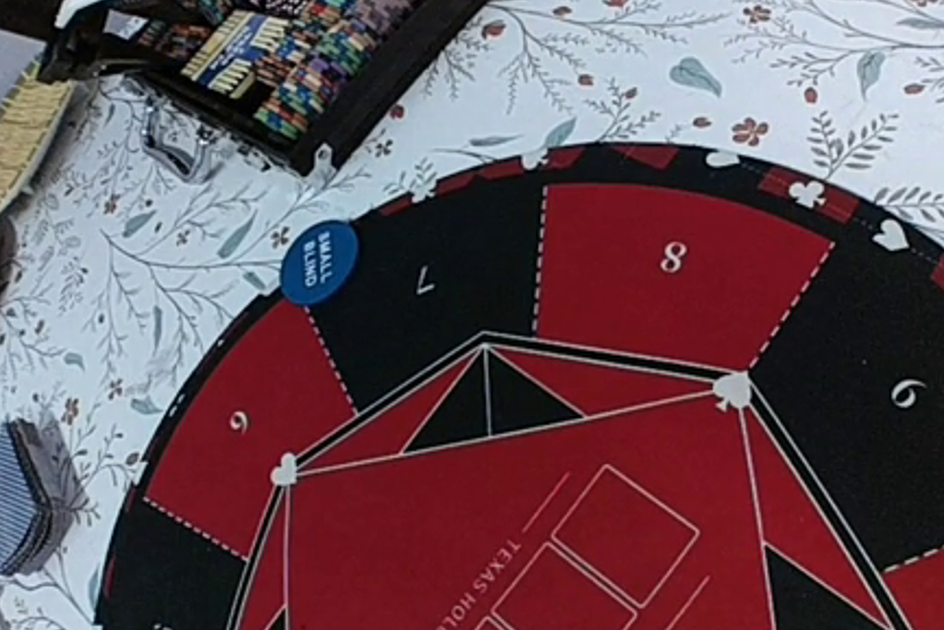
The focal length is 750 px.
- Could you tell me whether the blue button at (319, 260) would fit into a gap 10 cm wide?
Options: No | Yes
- Yes
